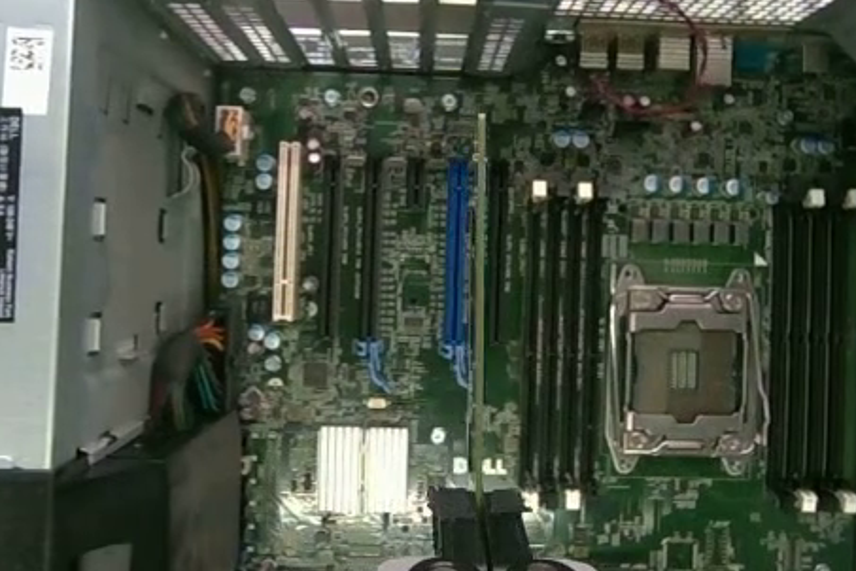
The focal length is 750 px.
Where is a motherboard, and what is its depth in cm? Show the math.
Position in the image: (494, 282)
Edges: (231, 321), (851, 331)
Apparent size = √((851 - 231)² + (331 - 321)²) = 620 px
Physical size ≈ 30.9 cm
Distance from the camera = focal length · physical size / apparent size = 750 · 30.9 / 620 = 37.4 cm
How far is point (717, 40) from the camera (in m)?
0.35
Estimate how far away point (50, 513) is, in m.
0.22
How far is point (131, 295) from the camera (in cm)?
28.2
